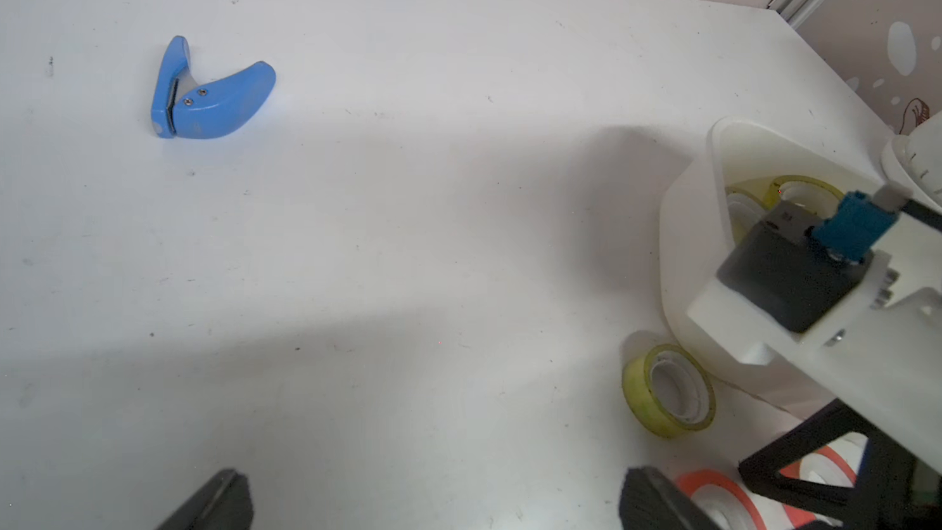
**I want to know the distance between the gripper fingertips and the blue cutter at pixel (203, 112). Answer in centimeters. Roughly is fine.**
21 cm away.

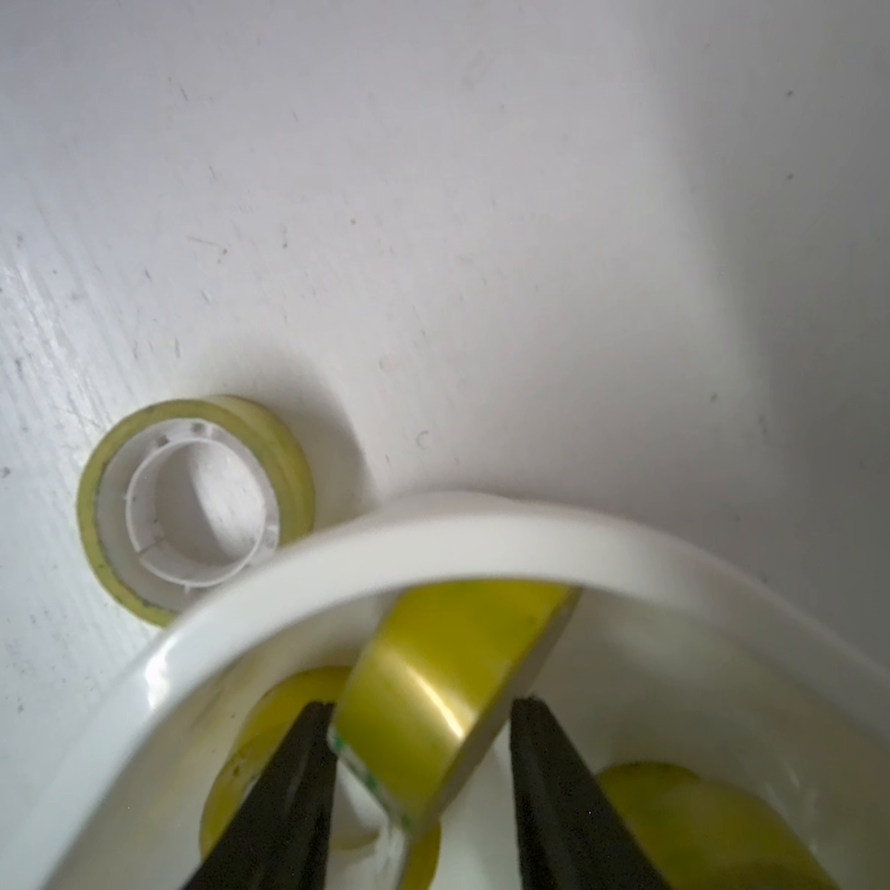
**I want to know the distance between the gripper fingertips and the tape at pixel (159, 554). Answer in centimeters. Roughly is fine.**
6 cm away.

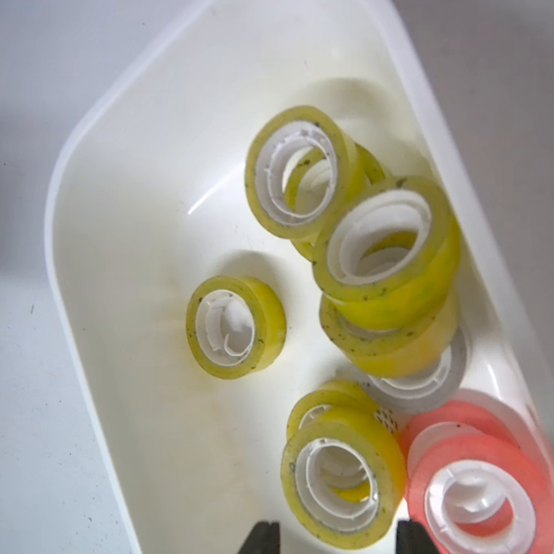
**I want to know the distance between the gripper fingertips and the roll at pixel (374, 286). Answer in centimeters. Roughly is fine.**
7 cm away.

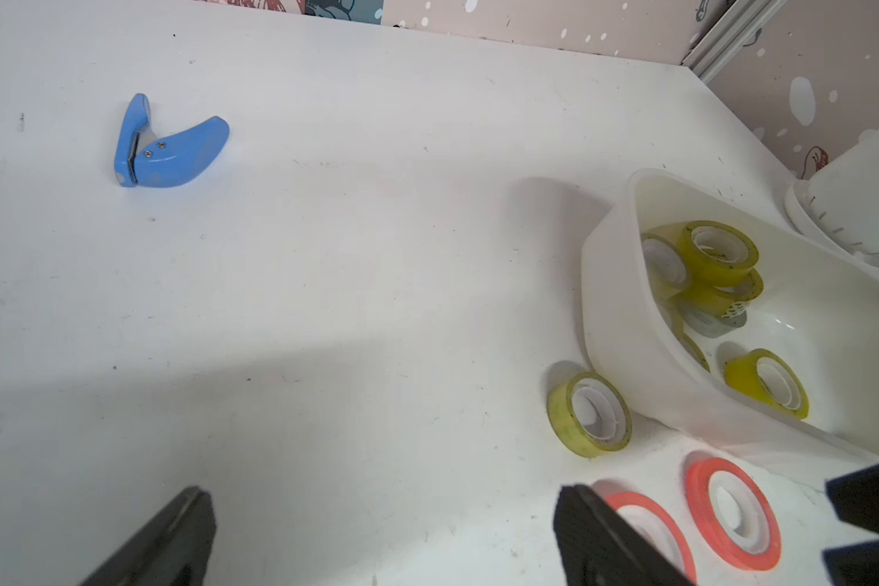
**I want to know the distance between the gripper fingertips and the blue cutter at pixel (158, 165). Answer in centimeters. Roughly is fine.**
21 cm away.

